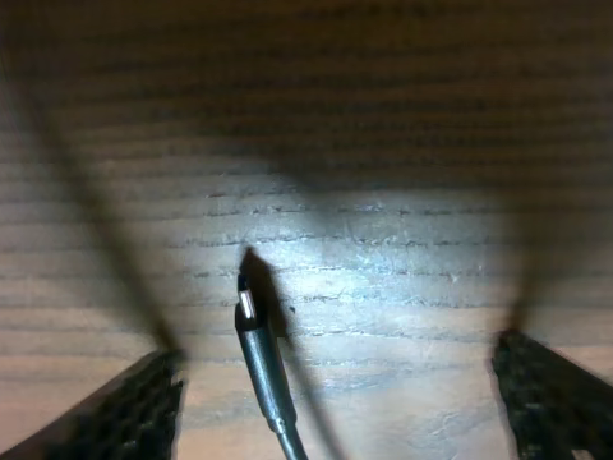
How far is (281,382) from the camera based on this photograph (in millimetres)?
87

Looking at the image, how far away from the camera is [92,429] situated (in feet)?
0.228

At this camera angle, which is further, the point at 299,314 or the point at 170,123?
the point at 299,314

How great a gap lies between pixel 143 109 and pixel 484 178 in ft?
0.184

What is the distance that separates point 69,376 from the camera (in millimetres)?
105

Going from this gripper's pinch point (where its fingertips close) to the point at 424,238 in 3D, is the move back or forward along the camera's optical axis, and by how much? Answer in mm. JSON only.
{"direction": "back", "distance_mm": 18}

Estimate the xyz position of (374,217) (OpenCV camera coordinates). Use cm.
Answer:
(1.2, -0.2, 7.4)

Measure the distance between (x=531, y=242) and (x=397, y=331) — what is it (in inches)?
1.33

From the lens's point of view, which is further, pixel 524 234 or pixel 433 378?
pixel 433 378

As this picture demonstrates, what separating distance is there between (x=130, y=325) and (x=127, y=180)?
1.48 inches

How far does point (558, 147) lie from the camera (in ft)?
0.214

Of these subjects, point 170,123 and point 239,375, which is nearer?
point 170,123

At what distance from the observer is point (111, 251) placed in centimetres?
8.1

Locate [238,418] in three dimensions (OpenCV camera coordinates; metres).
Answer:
(-0.019, 0.052, 0.114)

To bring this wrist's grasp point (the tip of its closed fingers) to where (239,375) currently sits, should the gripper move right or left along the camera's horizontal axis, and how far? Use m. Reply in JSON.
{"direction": "left", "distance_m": 0.020}

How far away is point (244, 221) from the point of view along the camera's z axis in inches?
2.98

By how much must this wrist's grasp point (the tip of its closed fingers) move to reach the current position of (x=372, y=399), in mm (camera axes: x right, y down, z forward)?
(14, 10, 13)

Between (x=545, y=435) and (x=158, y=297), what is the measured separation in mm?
77

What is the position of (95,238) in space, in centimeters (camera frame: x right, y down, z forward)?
(-4.0, 0.2, 7.9)

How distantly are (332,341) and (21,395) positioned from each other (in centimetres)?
8.5

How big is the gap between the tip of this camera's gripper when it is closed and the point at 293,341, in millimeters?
11

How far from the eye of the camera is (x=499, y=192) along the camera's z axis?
7.0 centimetres

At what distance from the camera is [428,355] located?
0.318 feet

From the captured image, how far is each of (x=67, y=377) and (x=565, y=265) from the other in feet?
0.388

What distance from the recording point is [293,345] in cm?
9.6
